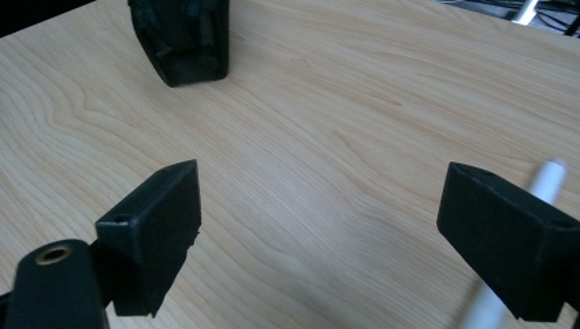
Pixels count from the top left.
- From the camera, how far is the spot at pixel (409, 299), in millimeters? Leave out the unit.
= 151
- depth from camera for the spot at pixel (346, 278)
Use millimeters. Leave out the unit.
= 159
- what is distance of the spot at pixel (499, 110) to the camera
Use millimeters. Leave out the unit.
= 233
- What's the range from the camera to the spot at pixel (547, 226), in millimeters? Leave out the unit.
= 61
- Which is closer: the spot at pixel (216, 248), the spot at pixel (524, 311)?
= spot at pixel (524, 311)
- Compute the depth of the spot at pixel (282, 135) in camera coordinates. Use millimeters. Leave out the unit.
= 226
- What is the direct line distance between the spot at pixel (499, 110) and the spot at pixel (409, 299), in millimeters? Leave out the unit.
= 173
